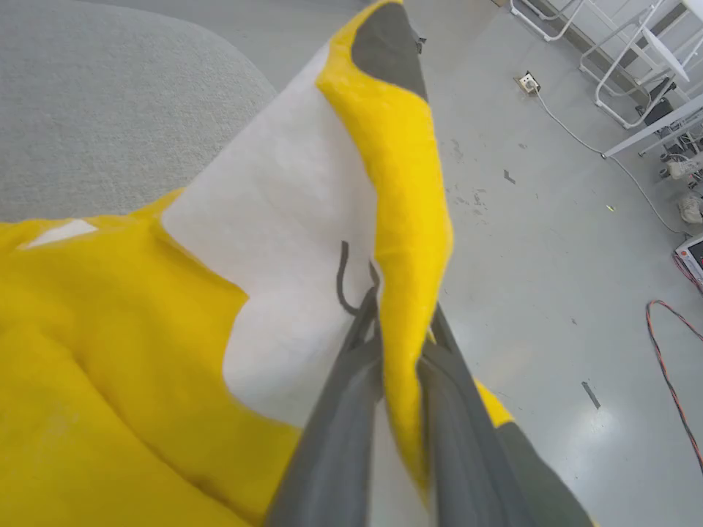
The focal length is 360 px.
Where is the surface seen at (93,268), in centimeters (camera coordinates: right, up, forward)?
(-9.7, -0.2, 14.4)

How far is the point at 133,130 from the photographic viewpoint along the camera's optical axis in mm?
230

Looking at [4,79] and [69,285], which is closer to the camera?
[69,285]

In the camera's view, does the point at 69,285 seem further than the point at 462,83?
No

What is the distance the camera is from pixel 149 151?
0.750ft

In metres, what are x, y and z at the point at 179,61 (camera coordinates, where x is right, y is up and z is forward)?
(-0.130, 0.153, 0.281)

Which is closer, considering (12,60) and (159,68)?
(12,60)

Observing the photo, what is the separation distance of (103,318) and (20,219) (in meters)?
0.08

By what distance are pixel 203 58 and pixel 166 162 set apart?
4.88 inches

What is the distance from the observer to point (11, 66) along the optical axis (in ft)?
0.70

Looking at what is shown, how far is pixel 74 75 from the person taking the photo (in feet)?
0.75

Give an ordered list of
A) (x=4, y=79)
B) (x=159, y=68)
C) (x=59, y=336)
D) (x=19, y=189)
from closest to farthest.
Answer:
(x=59, y=336) → (x=19, y=189) → (x=4, y=79) → (x=159, y=68)

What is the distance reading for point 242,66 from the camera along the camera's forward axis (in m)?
0.33

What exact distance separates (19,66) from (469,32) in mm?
1754

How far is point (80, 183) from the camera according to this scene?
0.20 m

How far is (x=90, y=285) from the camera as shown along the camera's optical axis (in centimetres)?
14.2

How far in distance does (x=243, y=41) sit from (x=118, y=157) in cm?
82.7

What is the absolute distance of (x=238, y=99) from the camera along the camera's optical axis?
0.961 feet

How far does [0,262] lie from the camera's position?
5.66 inches

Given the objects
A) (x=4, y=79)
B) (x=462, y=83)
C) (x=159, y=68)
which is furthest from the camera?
(x=462, y=83)

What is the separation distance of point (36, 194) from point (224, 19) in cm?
91.4

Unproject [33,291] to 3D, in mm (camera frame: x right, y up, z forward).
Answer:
(-117, -10, 141)

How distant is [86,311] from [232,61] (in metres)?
0.26
